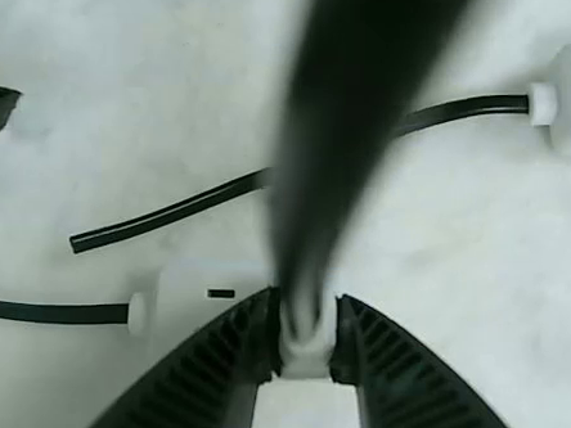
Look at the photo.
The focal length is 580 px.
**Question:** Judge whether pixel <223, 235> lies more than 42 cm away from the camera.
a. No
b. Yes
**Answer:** a. No

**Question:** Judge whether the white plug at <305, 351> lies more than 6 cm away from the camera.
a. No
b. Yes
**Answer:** b. Yes

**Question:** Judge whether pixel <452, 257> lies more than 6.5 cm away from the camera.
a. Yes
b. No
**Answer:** a. Yes

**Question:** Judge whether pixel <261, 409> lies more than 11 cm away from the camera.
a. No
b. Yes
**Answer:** b. Yes

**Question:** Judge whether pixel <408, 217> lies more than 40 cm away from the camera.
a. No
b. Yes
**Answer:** a. No

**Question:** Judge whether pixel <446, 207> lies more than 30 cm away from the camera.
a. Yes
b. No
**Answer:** b. No

